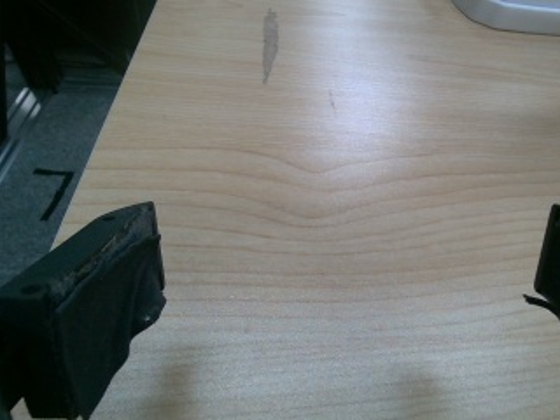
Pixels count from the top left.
Prompt: In terms of depth, which comes first from the camera: point x=559, y=107 or point x=77, y=55?
Response: point x=559, y=107

Prompt: how far away is point x=515, y=76 from the camera in this shot
Response: approx. 22.8 cm

Prompt: Taking depth into account, what's the distance between point x=298, y=328 and point x=515, y=76?
Response: approx. 21.8 cm

Prompt: Is point x=244, y=156 further away from the camera than point x=298, y=328?
Response: yes

Prompt: How far into the scene is point x=371, y=97, counting from the camera?
Response: approx. 20.0 cm

Prompt: need distance point x=77, y=55 to point x=559, y=107
Response: approx. 127.2 cm

Prompt: How far does point x=181, y=249 sit from point x=244, y=156?
Response: approx. 5.1 cm

